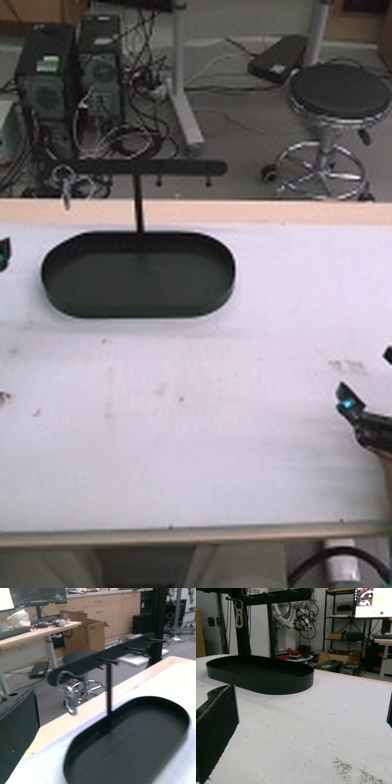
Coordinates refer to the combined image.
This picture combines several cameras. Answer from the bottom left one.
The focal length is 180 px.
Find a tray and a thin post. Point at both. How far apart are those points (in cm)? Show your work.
Tray: pixel (129, 750), depth ≈ 34.5 cm
Thin post: pixel (108, 697), depth ≈ 35.6 cm
Gap in the image plane ≈ 10.9 cm
Depth gap = 35.6 - 34.5 = 1.1 cm
Distance = sqrt(gap in the image plane^2 + depth gap^2) = sqrt(10.9^2 + 1.1^2) = 11.0 cm
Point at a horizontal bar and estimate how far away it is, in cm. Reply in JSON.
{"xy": [104, 657], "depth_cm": 29.3}
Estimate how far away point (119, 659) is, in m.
2.465
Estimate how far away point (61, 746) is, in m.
0.368
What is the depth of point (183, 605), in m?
3.916
